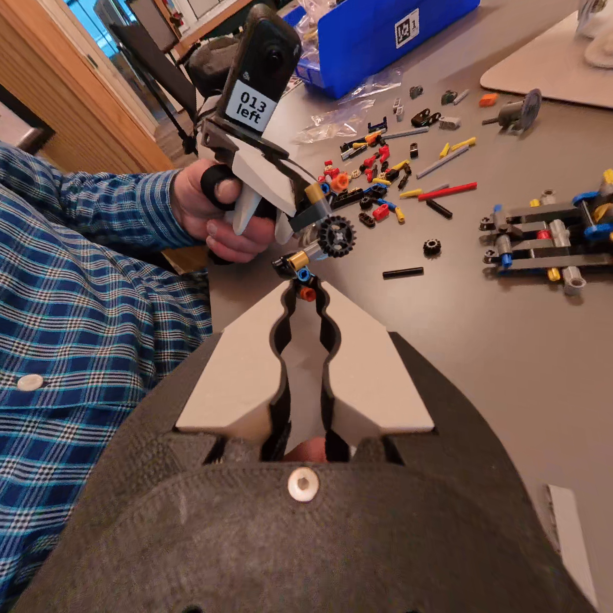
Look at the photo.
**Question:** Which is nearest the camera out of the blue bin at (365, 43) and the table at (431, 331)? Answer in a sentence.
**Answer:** Out of the blue bin at (365, 43) and the table at (431, 331), closest to the camera is the table.

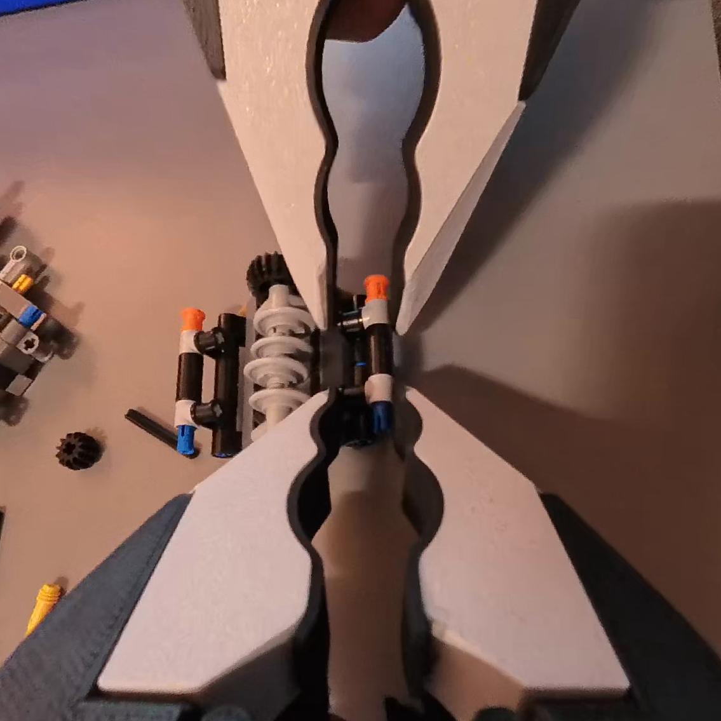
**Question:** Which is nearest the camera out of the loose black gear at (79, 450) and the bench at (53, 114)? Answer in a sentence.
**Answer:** Out of the loose black gear at (79, 450) and the bench at (53, 114), closest to the camera is the loose black gear.

